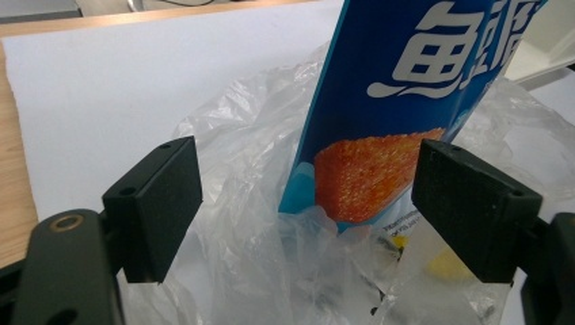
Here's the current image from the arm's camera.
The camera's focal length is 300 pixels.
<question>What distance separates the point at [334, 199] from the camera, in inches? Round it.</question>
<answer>roughly 7 in</answer>
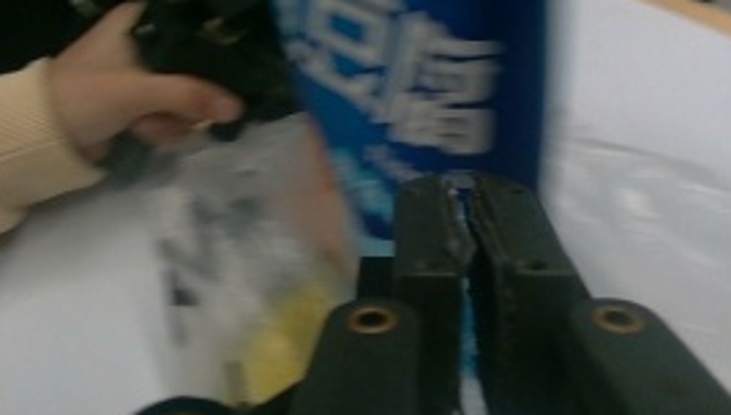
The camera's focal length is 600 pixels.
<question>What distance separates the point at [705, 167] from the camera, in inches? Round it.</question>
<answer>roughly 12 in</answer>
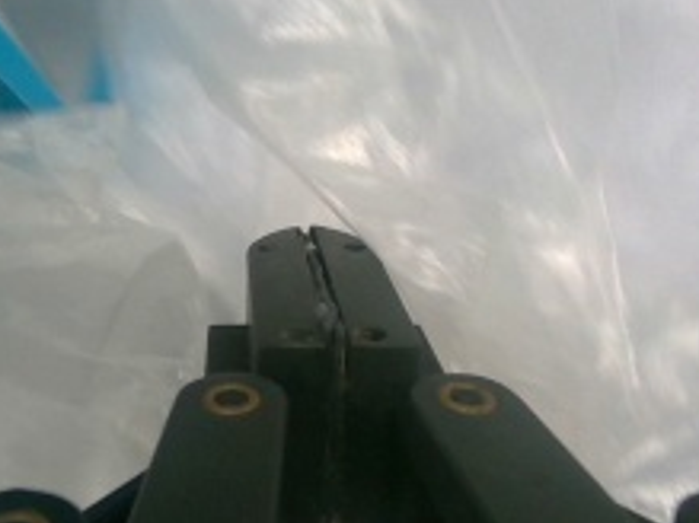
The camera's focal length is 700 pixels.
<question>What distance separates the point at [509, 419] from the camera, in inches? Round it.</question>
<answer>roughly 3 in</answer>
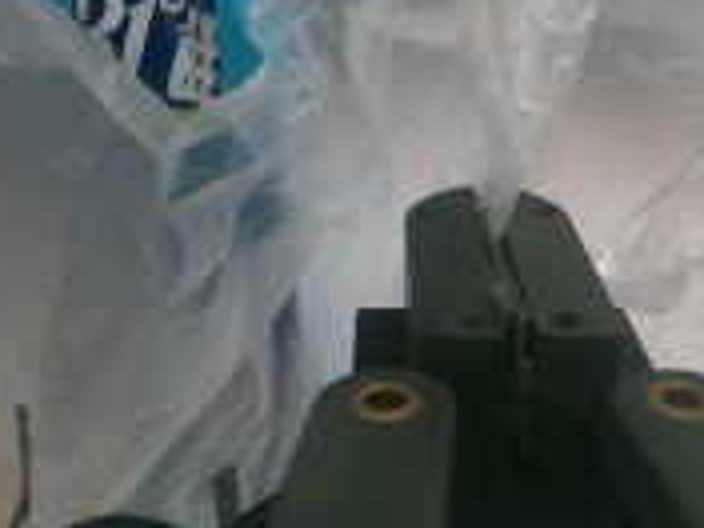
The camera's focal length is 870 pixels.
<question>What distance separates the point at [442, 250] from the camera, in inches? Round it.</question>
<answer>roughly 4 in</answer>
